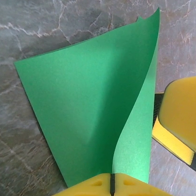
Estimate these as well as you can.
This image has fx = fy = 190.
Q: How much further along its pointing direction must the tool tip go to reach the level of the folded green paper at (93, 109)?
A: 14 millimeters
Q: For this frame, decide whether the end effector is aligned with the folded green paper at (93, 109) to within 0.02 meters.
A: no
